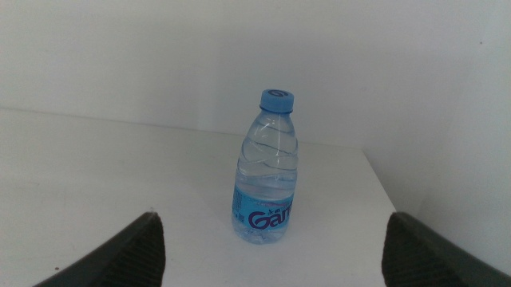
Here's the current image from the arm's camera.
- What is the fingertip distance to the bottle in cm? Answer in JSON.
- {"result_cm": 24}
